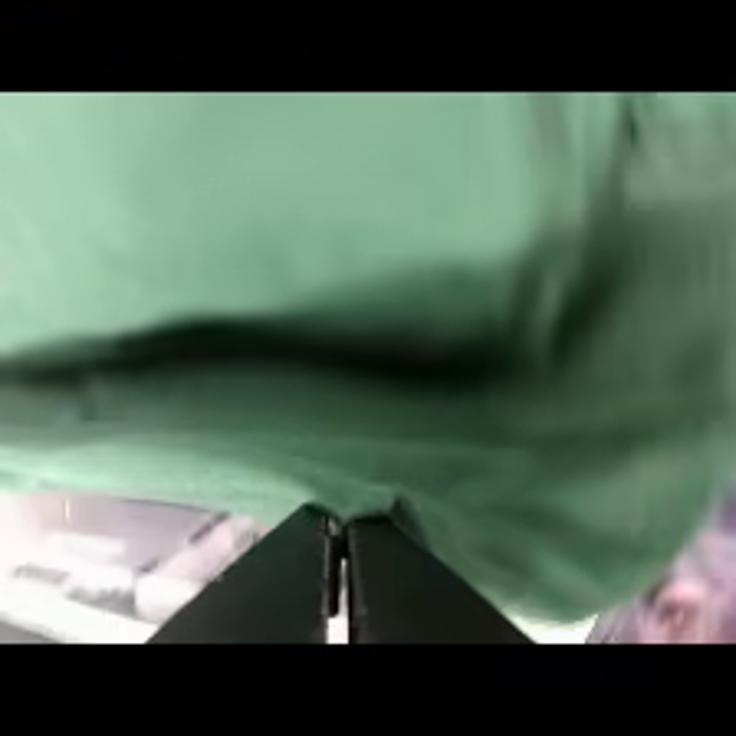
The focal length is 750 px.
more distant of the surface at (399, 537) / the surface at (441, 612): the surface at (399, 537)
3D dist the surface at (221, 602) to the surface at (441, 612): 3 centimetres
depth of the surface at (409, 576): 12 centimetres
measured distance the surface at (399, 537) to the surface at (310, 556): 2 centimetres
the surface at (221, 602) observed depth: 11 centimetres
